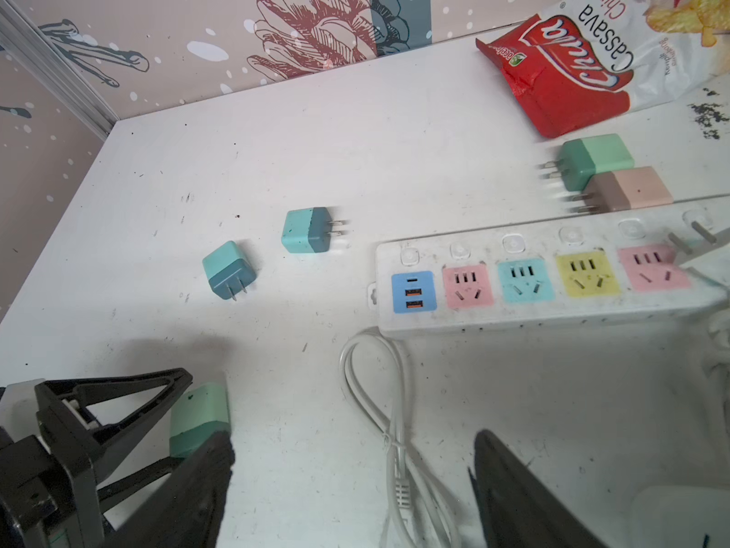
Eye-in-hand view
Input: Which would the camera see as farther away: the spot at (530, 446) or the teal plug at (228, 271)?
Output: The teal plug at (228, 271).
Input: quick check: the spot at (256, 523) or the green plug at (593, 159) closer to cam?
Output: The spot at (256, 523).
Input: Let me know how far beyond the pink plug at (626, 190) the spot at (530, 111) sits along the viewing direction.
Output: 3.1 inches.
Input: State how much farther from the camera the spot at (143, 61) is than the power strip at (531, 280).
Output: 10.8 inches.
